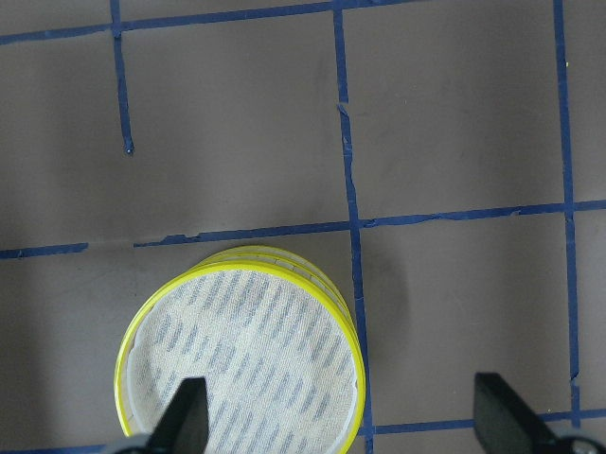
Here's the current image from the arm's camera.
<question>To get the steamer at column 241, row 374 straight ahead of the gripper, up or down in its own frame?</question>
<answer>Down.</answer>
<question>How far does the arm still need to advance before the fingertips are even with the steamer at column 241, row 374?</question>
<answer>24.6 centimeters.</answer>
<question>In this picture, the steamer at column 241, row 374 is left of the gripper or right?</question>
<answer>Left.</answer>
